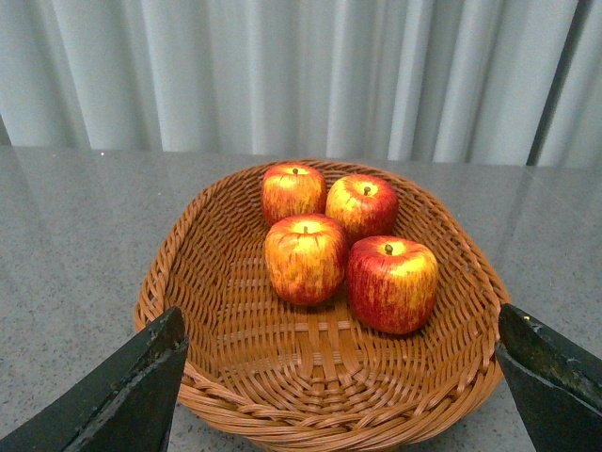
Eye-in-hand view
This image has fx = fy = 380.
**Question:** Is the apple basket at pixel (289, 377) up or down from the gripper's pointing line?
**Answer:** down

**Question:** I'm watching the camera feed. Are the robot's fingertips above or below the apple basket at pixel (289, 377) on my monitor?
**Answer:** above

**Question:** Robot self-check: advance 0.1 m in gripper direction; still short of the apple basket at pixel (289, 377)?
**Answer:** no

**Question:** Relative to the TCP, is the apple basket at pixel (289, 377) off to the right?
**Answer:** no

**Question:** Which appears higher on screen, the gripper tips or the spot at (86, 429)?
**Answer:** the gripper tips

